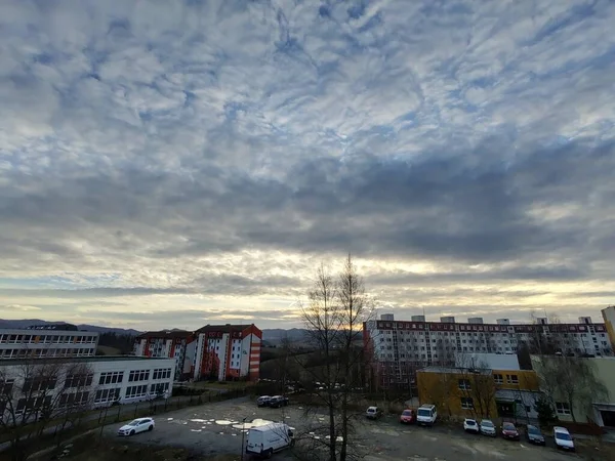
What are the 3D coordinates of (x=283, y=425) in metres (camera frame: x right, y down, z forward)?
(-2.10, 17.01, 29.12)

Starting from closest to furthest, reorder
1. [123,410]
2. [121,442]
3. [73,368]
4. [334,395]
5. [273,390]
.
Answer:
[334,395]
[121,442]
[73,368]
[123,410]
[273,390]

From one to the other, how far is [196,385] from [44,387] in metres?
49.4

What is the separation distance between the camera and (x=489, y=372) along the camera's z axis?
44.3m

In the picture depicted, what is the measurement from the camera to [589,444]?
32250 mm

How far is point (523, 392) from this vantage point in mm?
43531

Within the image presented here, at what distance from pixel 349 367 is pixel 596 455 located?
27.6 meters

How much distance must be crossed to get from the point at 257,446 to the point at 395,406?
99.0 ft

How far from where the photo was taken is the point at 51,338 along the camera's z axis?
78625mm

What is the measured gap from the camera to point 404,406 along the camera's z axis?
4941 centimetres

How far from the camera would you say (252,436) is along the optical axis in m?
25.8

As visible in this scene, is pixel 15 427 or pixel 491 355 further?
pixel 491 355

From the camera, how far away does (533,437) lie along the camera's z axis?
3184 centimetres

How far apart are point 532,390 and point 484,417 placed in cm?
782

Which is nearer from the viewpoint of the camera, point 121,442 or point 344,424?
point 344,424

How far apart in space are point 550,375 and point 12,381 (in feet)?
202

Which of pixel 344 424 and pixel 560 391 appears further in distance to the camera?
pixel 560 391

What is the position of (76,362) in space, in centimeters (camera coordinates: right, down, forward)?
(-2984, 1700, 4316)

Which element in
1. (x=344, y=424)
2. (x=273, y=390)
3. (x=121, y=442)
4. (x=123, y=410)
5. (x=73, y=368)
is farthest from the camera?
(x=273, y=390)

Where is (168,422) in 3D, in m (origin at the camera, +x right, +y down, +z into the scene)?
(-15.88, 21.97, 38.22)

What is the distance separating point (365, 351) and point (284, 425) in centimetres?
1403

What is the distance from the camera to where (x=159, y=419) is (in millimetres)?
39969

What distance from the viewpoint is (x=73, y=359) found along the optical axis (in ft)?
162
